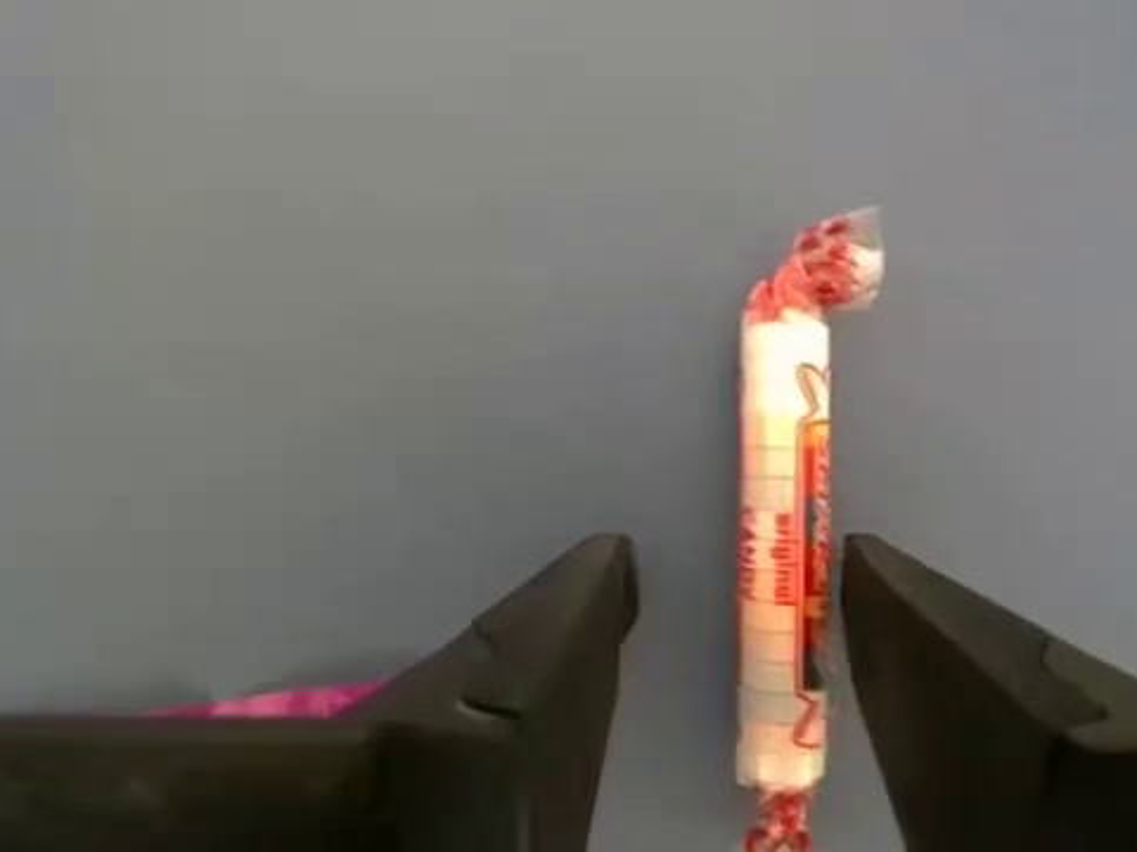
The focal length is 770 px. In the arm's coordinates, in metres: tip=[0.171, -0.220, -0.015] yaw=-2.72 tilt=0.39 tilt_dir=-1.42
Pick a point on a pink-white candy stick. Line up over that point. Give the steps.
Pink-white candy stick: at (782, 569)
Spot straight below the gripper: (739, 559)
Error right in the image ≈ 0.002 m
Error up in the image ≈ 0.001 m
Image right, in the arm's axes = (cos(yaw), sin(yaw)) = (cos(-2.72), sin(-2.72)) = (-0.912, -0.409)
Image up, in the arm's axes = (-sin(yaw), cos(yaw)) = (0.409, -0.912)
Move = error right · image right + error up · image up = 0.002 · (-0.912, -0.409) + 0.001 · (0.409, -0.912) = (-0.001, -0.002) m
Goal = tip + move = (0.171, -0.220) + (-0.001, -0.002) = (0.170, -0.222) m
Length of the move = √((-0.001)² + (-0.002)²) = 0.002 m
Lined up before moving (within 0.02 m)? 0.002 < 0.02, so yes
